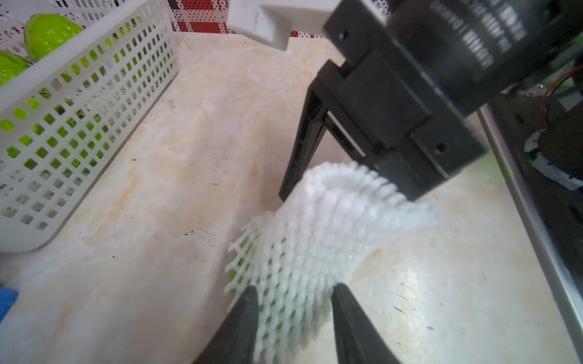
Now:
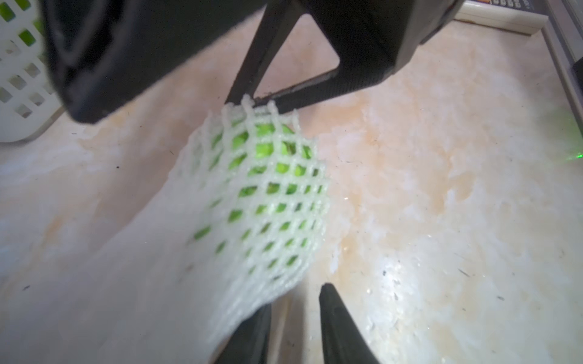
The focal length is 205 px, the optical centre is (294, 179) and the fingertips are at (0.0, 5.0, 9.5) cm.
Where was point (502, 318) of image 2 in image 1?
[434, 346]
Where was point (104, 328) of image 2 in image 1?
out of view
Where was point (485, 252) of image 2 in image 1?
[416, 287]
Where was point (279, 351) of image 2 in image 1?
out of view
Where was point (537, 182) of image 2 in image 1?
[461, 214]
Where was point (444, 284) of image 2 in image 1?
[381, 322]
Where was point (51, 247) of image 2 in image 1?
[62, 335]
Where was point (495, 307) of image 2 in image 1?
[426, 337]
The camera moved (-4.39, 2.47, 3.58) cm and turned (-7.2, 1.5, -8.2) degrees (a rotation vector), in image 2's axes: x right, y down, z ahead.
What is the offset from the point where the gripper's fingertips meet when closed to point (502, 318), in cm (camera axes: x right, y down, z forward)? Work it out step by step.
Match in image 1: (434, 346)
Lens distortion: small
Without the rotation = (434, 346) rotated by (7.2, -1.5, 8.2) degrees = (393, 320)
Shift in x = 393 - 502 = -109 px
Pixels from centre = 393 - 294 = 99 px
Depth = (focal length * move right - pixels from centre * move ahead) / shift = (205 * (-4.39) - 99 * 3.58) / (-109) = (-899.95 - 354.42) / (-109) = -1254.37 / (-109) = 11.5 cm
Right of the camera ~ 11.7 cm
Down from the camera ~ 7.3 cm
From the fingertips = (right, down, depth) - fingertips = (11.7, 7.3, 11.5) - (0.0, 5.0, 9.5) = (11.7, 2.3, 2.0) cm
Between the fingers? no
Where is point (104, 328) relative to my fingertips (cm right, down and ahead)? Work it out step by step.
Match in image 1: out of view, so can't triangulate
Depth ~ 10.2 cm
Right of the camera ~ -9.5 cm
Down from the camera ~ 7.0 cm
From the fingertips = (right, down, depth) - fingertips = (-9.5, 7.0, 10.2) - (0.0, 5.0, 9.5) = (-9.5, 2.0, 0.7) cm
Between the fingers? no
